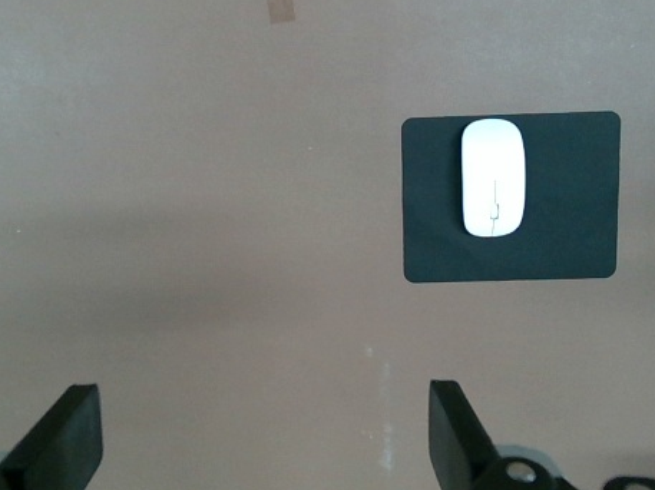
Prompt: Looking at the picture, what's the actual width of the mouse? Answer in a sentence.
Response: That'd be about 6.0 centimeters.

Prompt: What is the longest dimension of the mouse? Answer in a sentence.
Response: I'd guess 11.3 centimeters.

